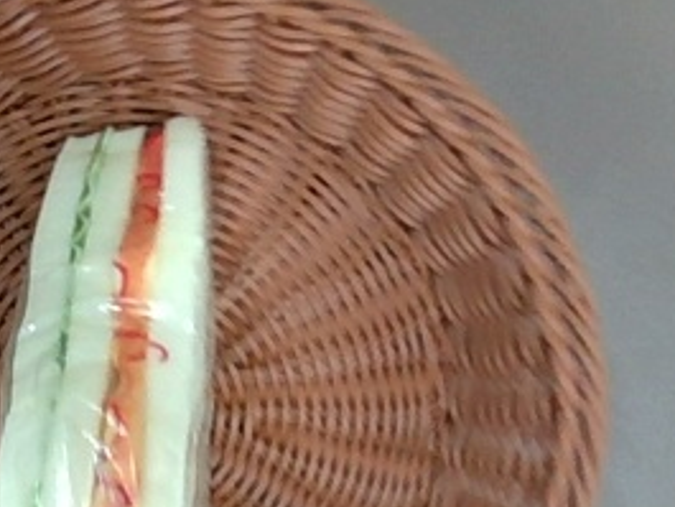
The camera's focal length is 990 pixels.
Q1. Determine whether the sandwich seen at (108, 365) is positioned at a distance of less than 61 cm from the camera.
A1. yes

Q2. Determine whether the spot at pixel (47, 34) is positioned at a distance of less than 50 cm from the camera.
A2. yes

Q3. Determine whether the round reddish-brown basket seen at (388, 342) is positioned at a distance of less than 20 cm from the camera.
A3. no

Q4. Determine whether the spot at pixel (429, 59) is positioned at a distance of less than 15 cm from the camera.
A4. no

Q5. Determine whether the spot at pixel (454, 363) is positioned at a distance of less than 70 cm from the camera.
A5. yes

